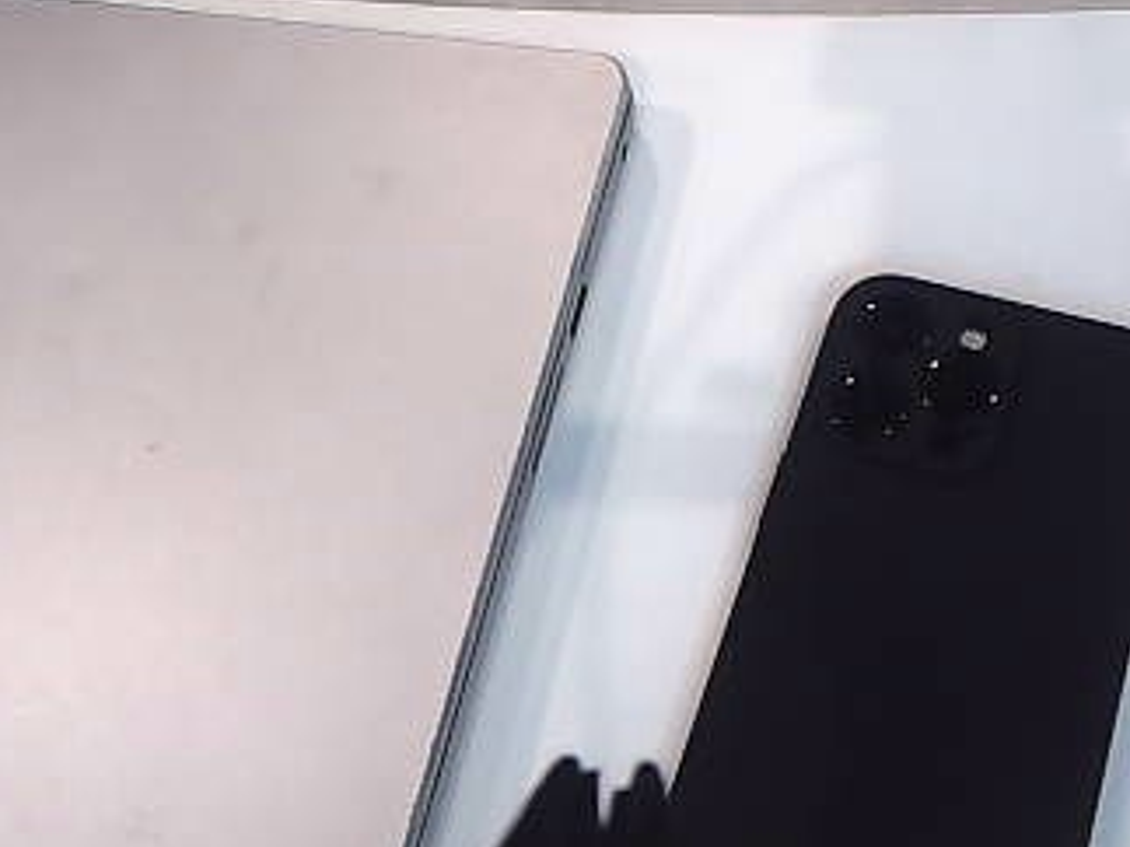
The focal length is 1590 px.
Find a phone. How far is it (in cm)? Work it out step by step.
Location: (886, 792)
Edges: (724, 640), (1109, 727)
Apparent size = sqrt((1109 - 724)^2 + (727 - 640)^2) = 395 px
Physical size ≈ 7.7 cm
Distance = focal length * physical size / apparent size = 1590 * 7.7 / 395 = 31.0 cm
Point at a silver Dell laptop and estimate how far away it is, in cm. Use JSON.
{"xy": [92, 355], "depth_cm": 36.8}
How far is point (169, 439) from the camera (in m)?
0.356
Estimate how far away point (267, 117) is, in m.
0.396
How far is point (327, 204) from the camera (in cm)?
38.1
